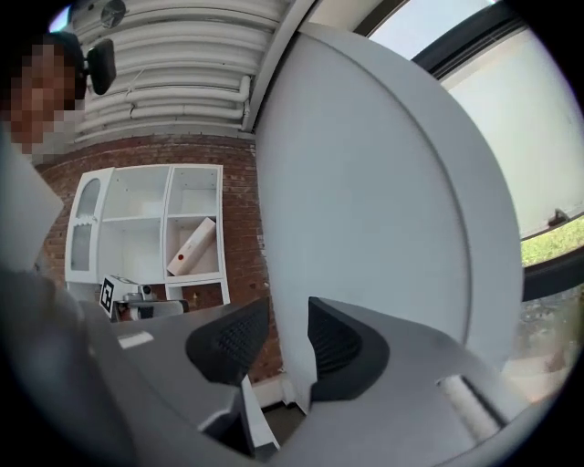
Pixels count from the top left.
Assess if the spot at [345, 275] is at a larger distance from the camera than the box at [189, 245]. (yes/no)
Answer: no
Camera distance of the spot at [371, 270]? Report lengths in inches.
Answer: I'd say 12 inches.
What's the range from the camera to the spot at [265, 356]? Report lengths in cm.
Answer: Close to 82 centimetres.
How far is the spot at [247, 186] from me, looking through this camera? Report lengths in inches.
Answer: 43 inches from the camera.
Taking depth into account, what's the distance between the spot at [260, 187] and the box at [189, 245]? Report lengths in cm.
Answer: roughly 71 centimetres
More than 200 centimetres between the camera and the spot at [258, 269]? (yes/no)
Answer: no
